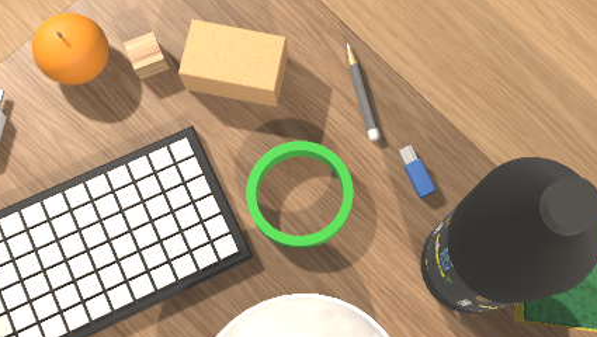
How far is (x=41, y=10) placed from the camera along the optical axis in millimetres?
1505

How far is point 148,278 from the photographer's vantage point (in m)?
0.709

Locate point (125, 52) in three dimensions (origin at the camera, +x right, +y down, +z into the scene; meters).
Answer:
(-0.158, -0.107, 0.771)

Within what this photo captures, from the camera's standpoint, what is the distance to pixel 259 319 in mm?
680

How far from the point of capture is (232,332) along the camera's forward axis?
2.191ft

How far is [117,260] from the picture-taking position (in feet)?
2.348

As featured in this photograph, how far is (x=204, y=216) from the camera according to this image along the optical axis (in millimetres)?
719

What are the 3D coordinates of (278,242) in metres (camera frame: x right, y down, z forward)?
(-0.016, 0.063, 0.710)

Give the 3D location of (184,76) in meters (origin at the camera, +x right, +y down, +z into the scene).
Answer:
(-0.098, -0.080, 0.721)

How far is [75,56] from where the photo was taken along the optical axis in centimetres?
71.5

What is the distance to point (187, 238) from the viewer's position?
715 millimetres

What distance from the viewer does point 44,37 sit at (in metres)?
0.716
